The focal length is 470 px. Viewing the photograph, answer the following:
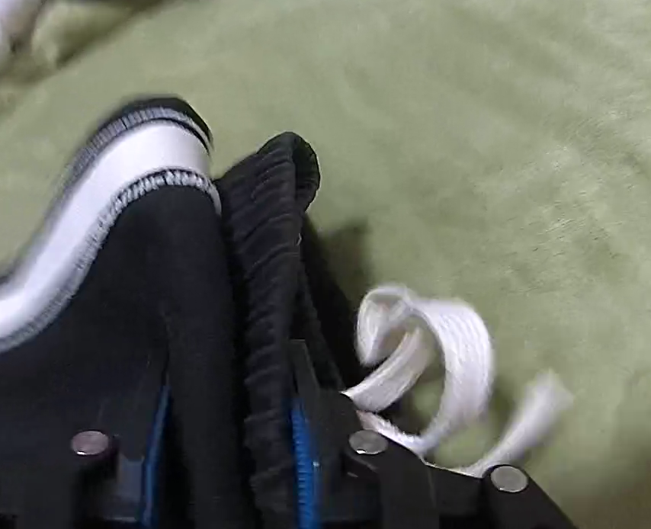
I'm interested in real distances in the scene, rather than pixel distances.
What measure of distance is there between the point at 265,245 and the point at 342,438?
0.214 feet

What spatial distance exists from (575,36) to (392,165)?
13.7 cm

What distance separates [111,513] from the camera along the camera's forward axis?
0.06 metres

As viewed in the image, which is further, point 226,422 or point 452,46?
point 452,46

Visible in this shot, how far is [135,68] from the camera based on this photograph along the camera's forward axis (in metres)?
0.42

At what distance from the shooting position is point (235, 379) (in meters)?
0.11

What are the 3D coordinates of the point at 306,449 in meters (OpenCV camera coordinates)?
(-0.002, 0.034, 0.082)

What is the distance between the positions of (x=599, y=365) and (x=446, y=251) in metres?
0.08

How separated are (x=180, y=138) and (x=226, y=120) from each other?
0.15m

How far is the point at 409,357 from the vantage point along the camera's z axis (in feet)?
0.46

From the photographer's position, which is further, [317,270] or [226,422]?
[317,270]

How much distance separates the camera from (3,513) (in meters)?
0.06

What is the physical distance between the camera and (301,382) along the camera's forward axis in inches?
4.04

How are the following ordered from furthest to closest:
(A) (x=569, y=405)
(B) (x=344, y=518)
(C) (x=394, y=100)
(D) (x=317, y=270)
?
(C) (x=394, y=100), (D) (x=317, y=270), (A) (x=569, y=405), (B) (x=344, y=518)

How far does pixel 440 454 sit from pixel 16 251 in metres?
0.34

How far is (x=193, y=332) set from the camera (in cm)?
11.4

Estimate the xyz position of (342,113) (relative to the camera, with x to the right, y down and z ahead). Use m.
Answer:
(0.012, -0.084, 0.257)

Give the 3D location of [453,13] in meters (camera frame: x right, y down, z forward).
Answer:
(0.091, -0.159, 0.269)

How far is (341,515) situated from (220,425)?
0.04m

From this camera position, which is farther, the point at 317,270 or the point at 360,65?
the point at 360,65

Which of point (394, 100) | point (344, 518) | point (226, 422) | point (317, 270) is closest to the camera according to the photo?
point (344, 518)

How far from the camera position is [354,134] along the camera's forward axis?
24.3 centimetres

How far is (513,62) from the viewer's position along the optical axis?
0.734 ft
